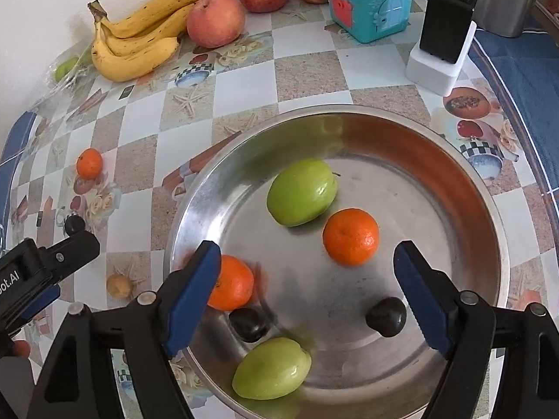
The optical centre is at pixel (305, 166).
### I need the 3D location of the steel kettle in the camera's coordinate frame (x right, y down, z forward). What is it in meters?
[0.249, -0.212, 0.214]

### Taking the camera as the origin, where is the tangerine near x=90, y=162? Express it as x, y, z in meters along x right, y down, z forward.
[-0.239, -0.013, 0.225]

